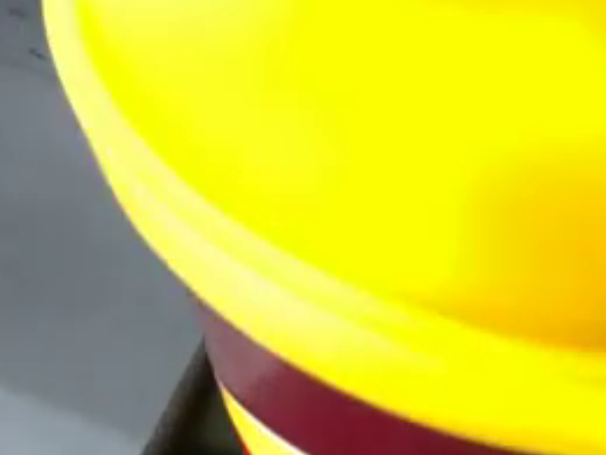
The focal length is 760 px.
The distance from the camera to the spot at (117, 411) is 29.2 centimeters.
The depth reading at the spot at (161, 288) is 32.6 centimeters.
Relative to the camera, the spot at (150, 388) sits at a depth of 29.8 centimeters.
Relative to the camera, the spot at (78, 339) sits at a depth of 30.9 centimeters.
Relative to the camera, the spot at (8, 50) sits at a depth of 38.9 centimeters.
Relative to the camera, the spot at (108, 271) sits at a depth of 32.9 centimeters.
